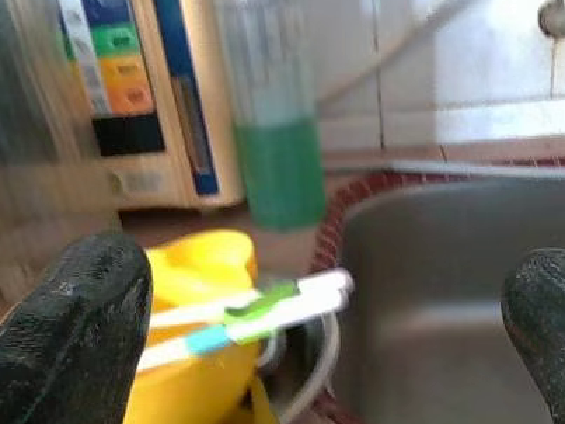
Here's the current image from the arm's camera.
Seen from the camera, which is farther off, the spot at pixel column 175, row 9 or the spot at pixel column 408, row 27?
=> the spot at pixel column 408, row 27
How do the spot at pixel column 529, row 202 and the spot at pixel column 66, row 51 compare, which is closer to the camera?
=> the spot at pixel column 66, row 51
From the camera's point of view, is the spot at pixel column 403, row 91 or the spot at pixel column 2, row 70 farther away?
=> the spot at pixel column 403, row 91
the depth at the spot at pixel column 170, row 277? No need to be exact.
=> ~28 centimetres
Next, the distance between the spot at pixel column 170, row 277 and the spot at pixel column 175, row 9. No need to be exact.
=> ~19 centimetres
